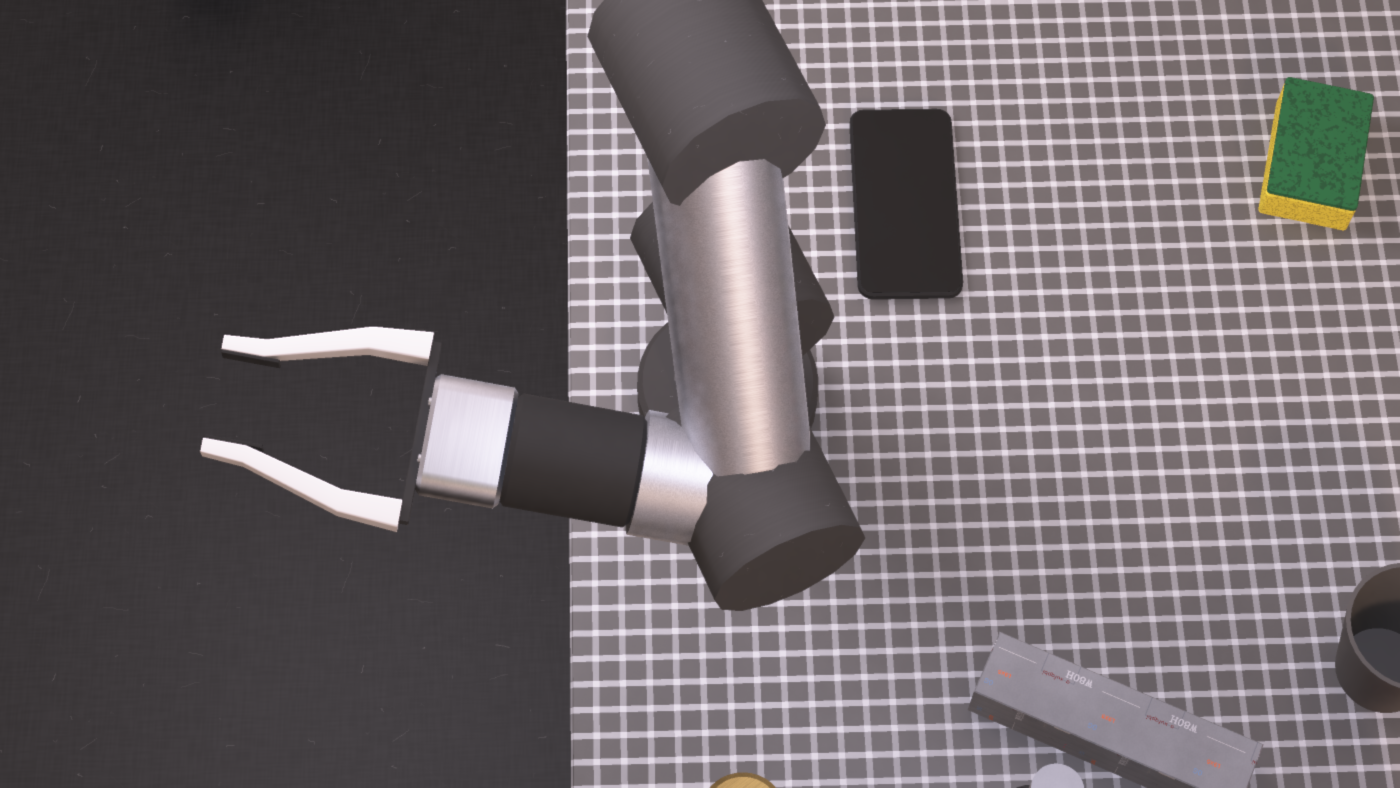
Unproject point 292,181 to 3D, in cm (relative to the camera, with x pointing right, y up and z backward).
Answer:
(-43.6, 22.7, -259.2)

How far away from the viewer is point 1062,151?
5.952 feet

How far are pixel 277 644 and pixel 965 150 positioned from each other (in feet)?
3.048

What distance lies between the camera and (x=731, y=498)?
4.556 ft

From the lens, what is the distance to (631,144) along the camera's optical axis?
181.5 centimetres

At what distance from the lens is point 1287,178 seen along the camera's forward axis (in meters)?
1.764

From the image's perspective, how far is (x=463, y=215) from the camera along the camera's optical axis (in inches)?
101.40

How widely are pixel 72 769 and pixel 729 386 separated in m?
1.185

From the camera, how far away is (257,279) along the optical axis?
2.541 m

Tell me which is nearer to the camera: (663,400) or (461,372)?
(663,400)

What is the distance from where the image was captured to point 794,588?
4.756 feet

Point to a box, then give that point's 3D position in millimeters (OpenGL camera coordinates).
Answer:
(1108,722), at (266, -214, -1582)

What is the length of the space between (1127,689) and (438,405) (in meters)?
0.507

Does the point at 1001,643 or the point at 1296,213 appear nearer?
the point at 1001,643

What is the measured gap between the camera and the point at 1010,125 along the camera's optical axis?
1824 millimetres

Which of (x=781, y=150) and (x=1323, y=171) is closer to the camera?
(x=781, y=150)

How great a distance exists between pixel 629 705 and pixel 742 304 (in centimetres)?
38.7

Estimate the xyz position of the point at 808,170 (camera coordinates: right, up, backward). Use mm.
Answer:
(81, 167, -1806)
